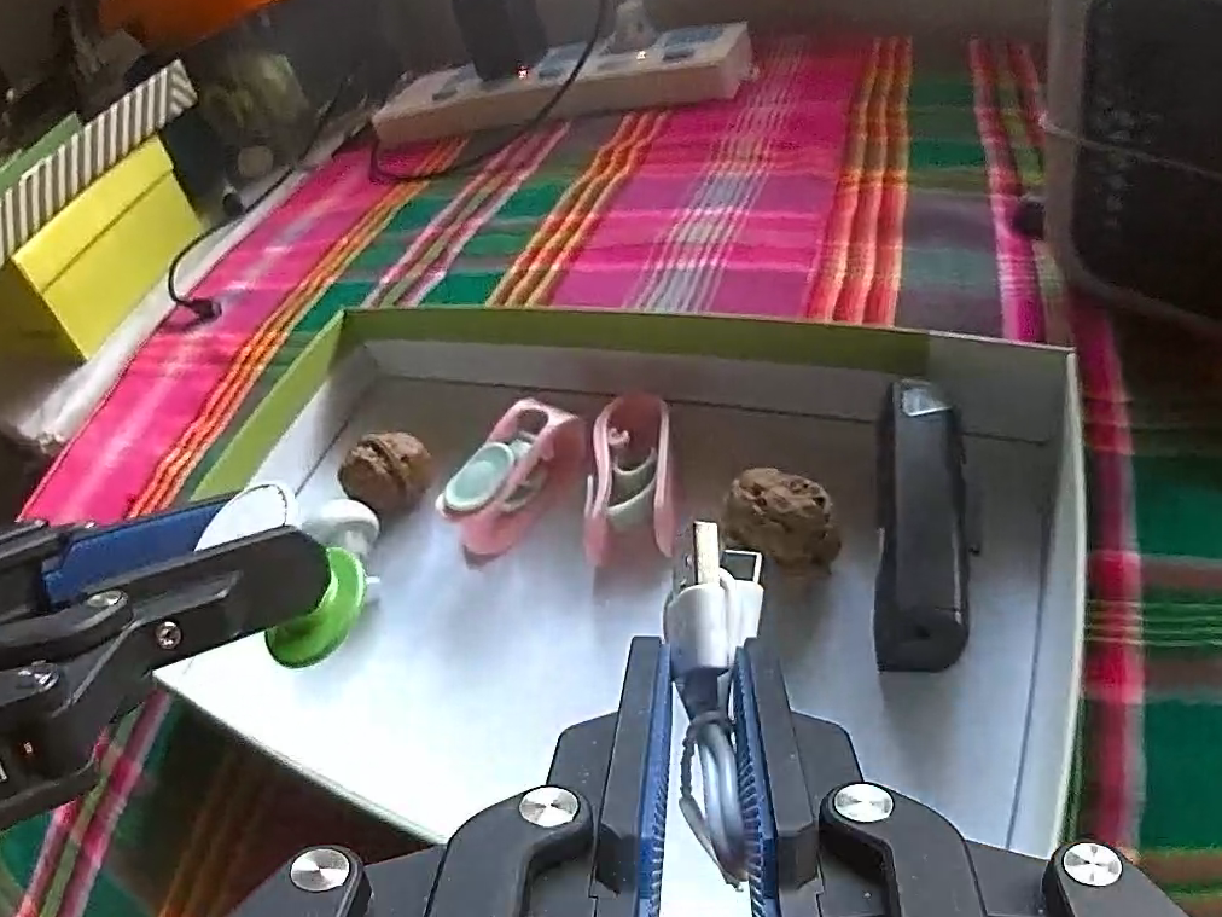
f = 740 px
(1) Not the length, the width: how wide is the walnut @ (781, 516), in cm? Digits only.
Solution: 2.0
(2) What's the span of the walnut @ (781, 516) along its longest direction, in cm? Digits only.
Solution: 2.8
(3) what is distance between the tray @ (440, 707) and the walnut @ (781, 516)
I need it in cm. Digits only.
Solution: 10.0
